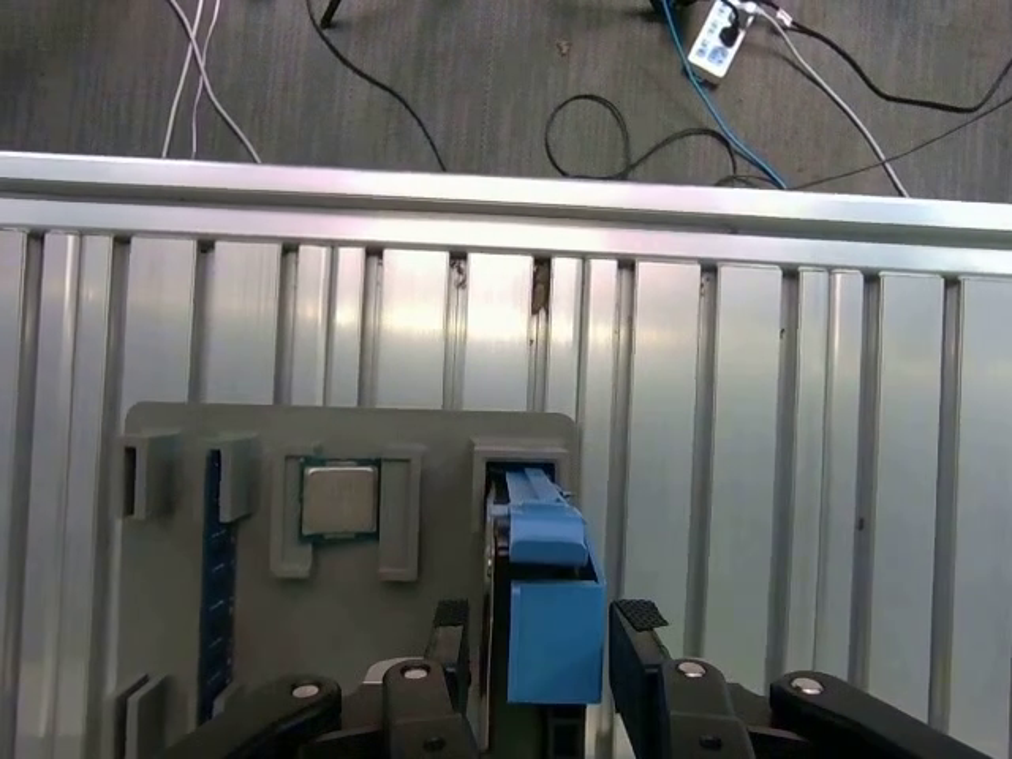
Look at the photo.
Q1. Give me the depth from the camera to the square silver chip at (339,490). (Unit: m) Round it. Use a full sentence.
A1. In camera coordinates, the square silver chip at (339,490) has a depth of 0.28 metres.

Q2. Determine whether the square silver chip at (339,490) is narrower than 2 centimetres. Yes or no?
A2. no

